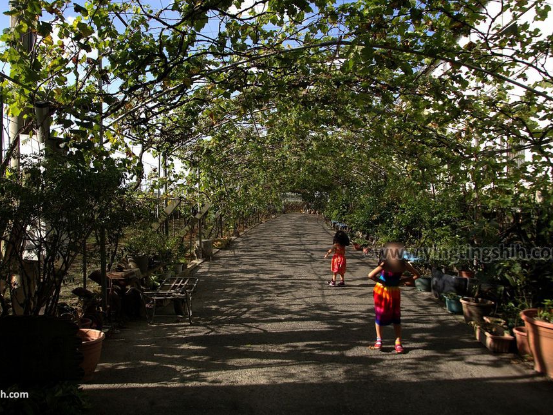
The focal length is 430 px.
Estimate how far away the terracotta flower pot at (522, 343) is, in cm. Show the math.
Edge pixels: (518, 326), (525, 356)
Real span ≈ 36.4 cm
Span in the image = sqrt((525 - 518)^2 + (356 - 326)^2) = 31 px
Distance from the camera = focal length * real span / span in the image = 430 * 36.4 / 31 = 504.9 cm
